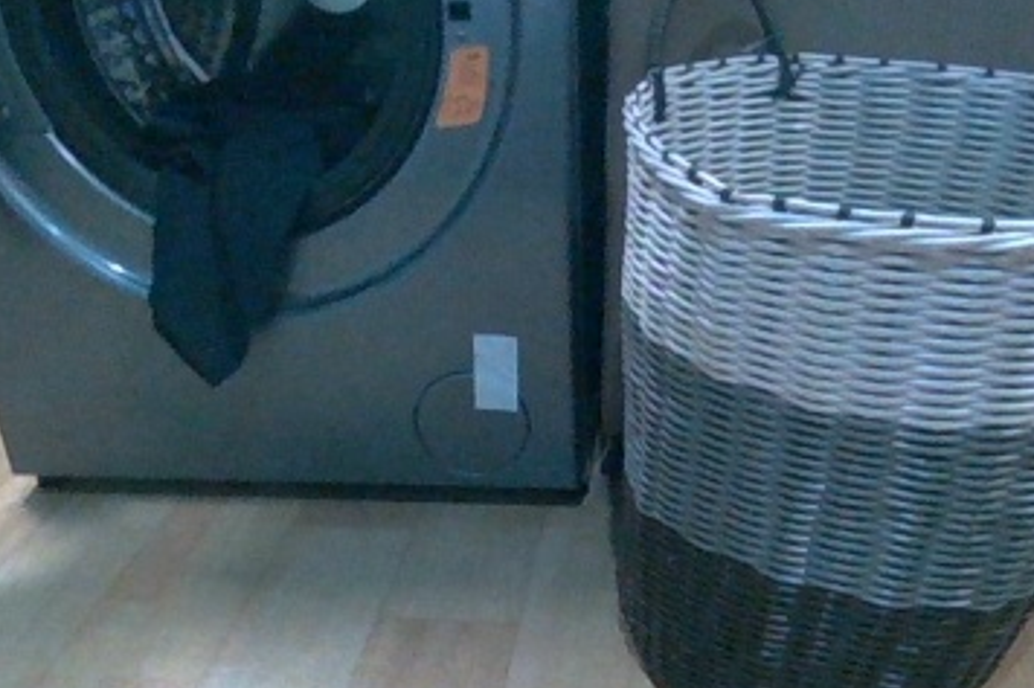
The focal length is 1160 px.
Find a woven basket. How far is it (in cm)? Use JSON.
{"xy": [930, 291], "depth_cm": 65.6}
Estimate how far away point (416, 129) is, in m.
0.962
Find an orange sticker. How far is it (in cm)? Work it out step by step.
Location: (471, 65)
Opposite edges: (459, 127), (475, 47)
Span in pixels = sqrt((475 - 459)**2 + (127 - 47)**2) = 82 px
Real span ~ 6.4 cm
Depth = focal length * real span / span in pixels = 1160 * 6.4 / 82 = 90.5 cm
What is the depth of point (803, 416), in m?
0.728
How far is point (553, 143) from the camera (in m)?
0.964
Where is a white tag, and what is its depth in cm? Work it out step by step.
Location: (498, 349)
Opposite edges: (496, 335), (496, 410)
Span in pixels = 410 - 335 = 75 px
Real span ~ 7.3 cm
Depth = focal length * real span / span in pixels = 1160 * 7.3 / 75 = 112.9 cm
